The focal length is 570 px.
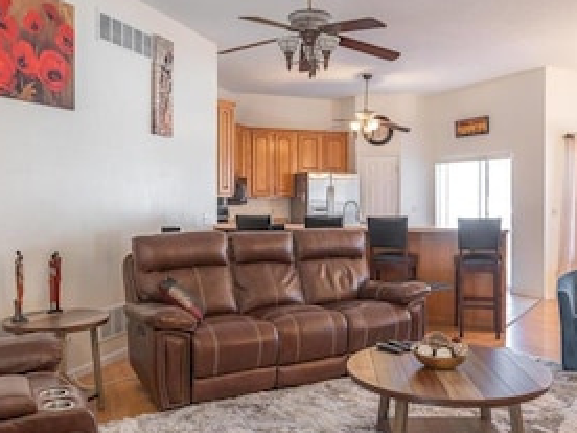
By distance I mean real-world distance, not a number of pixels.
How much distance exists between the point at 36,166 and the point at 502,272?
402 centimetres

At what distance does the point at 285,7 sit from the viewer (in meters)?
4.81

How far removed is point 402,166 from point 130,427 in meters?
6.26

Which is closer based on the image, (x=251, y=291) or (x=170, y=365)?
(x=170, y=365)

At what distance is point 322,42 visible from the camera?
11.8 feet

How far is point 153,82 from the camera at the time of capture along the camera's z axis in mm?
4957

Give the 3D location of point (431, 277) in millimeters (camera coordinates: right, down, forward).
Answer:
(1464, 616, 5666)

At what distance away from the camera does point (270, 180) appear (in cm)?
839

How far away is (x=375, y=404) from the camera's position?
341 cm

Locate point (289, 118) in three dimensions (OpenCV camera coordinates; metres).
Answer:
(0.04, -1.51, 8.75)

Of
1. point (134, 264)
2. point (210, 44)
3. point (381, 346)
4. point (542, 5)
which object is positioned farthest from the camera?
point (210, 44)

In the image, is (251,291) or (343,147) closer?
(251,291)

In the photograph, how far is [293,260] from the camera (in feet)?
14.6

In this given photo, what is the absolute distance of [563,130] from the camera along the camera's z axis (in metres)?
6.81

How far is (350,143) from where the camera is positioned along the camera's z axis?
874cm

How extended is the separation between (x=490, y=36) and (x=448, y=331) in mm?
2907

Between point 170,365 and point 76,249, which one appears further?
point 76,249

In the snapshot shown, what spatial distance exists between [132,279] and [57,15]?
1807mm

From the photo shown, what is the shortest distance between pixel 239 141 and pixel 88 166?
4.06m

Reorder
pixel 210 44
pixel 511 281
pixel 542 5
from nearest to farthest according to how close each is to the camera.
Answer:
pixel 542 5, pixel 210 44, pixel 511 281

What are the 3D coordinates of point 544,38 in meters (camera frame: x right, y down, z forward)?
(2.56, -1.76, 5.50)

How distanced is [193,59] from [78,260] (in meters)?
2.42

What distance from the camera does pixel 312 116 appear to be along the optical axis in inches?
350
